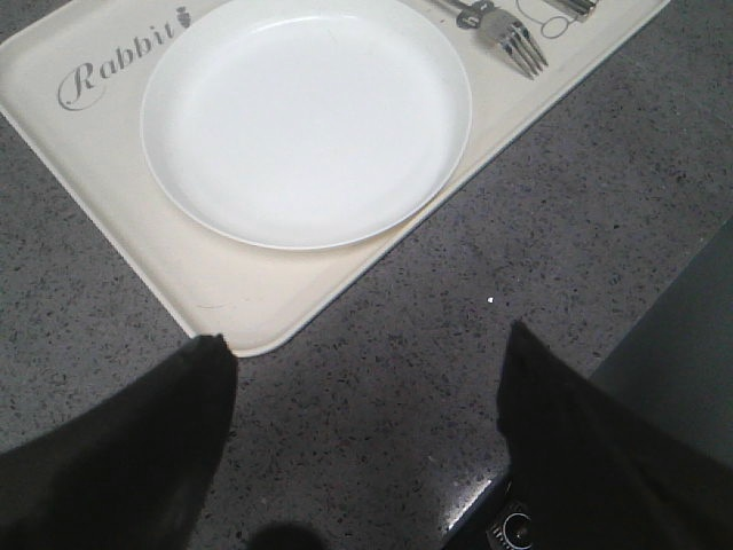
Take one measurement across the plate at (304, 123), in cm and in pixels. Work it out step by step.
Real size ≈ 18.3 cm
Edges: (141, 124), (470, 124)
Size in the image = 470 − 141 = 329 px
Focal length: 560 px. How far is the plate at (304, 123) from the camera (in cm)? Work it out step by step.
Distance from the camera = focal length × real size ÷ size in the image = 560 × 18.3 ÷ 329 = 31.1 cm
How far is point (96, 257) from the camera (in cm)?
30.3
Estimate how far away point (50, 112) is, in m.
0.343
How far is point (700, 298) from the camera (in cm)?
28.6
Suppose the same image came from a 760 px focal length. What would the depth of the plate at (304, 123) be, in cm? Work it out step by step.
Distance from the camera = focal length × real size ÷ size in the image = 760 × 18.3 ÷ 329 = 42.3 cm
